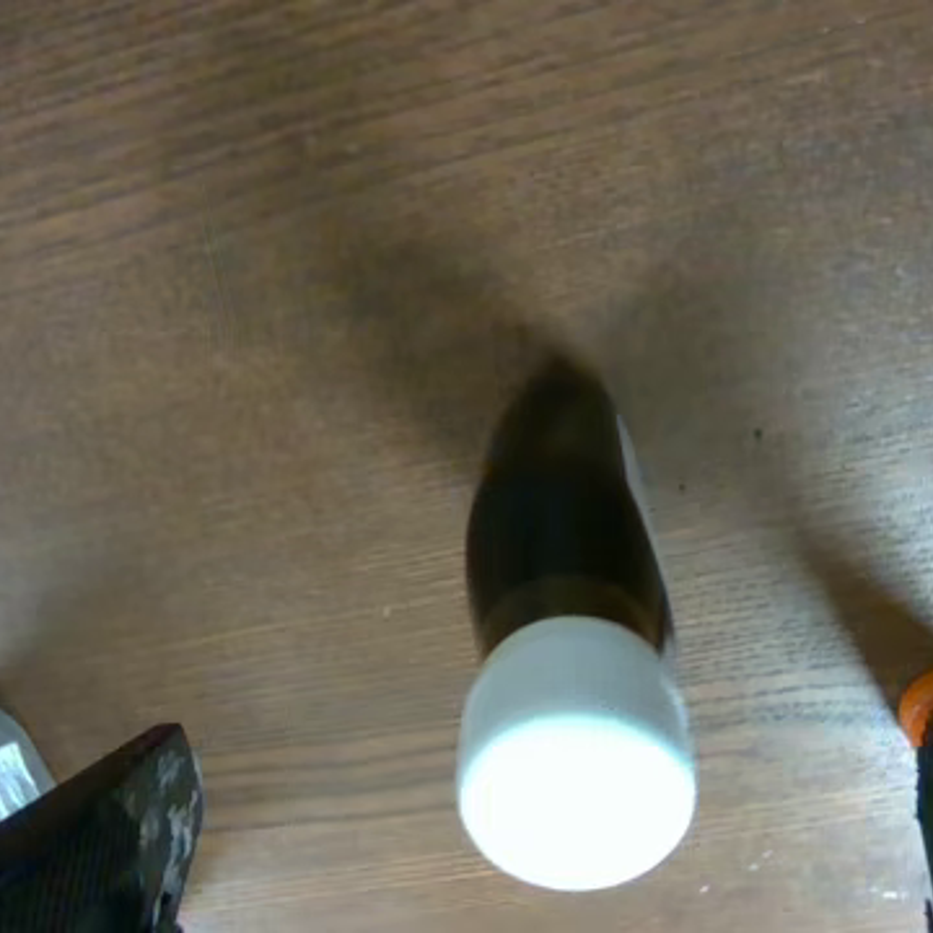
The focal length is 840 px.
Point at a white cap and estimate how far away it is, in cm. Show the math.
Position in the image: (576, 760)
Opposite edges: (460, 754), (690, 754)
Size in the image = 690 - 460 = 230 px
True size ≈ 2.8 cm
Depth = focal length × true size / size in the image = 840 × 2.8 / 230 = 10.2 cm
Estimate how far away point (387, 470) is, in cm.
21.0
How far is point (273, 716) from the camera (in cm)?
23.7
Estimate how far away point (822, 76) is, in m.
0.175
